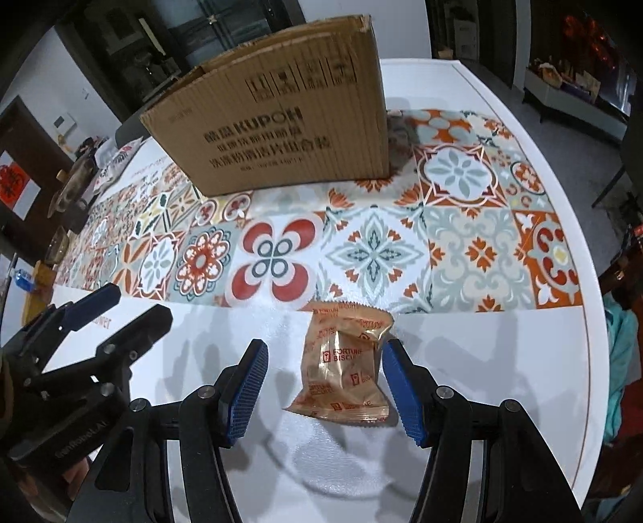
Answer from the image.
- the open KUPOH cardboard box @ x=281, y=133 camera range: 18.6 cm
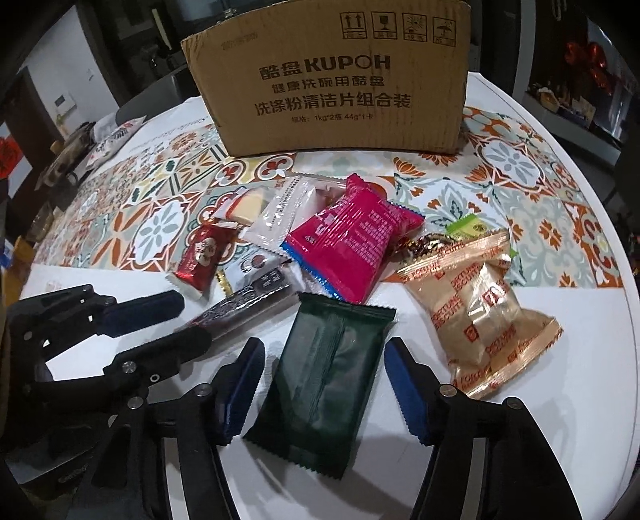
- the dark green packet @ x=324, y=384 camera range: 10.9 cm
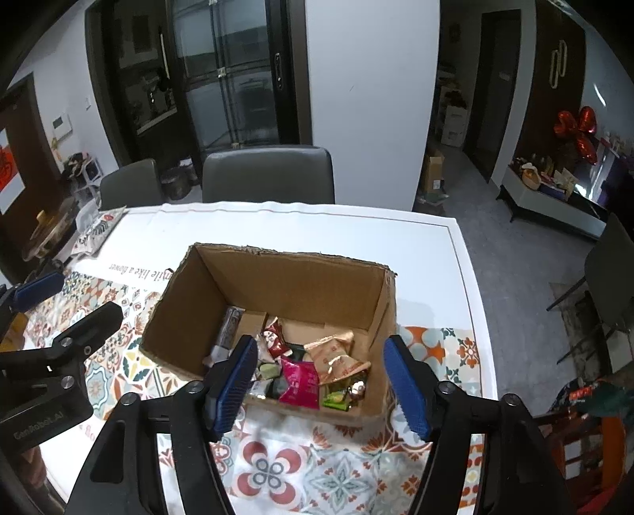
- the pink packet @ x=301, y=382 camera range: 26.8 cm
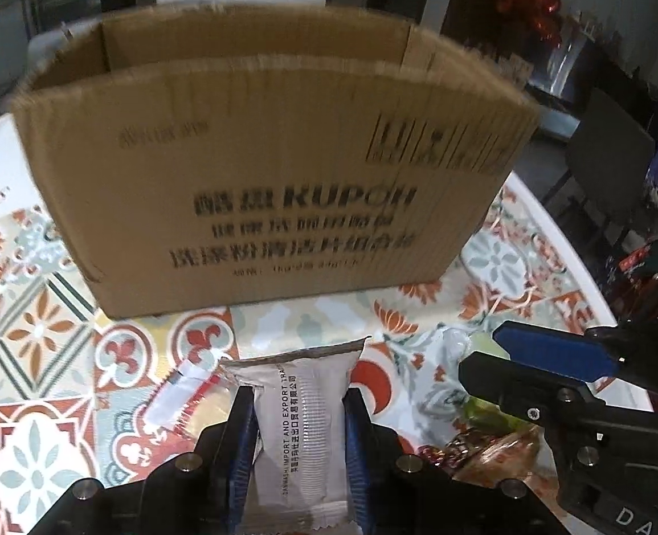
- the open cardboard box @ x=268, y=188 camera range: 14.0 cm
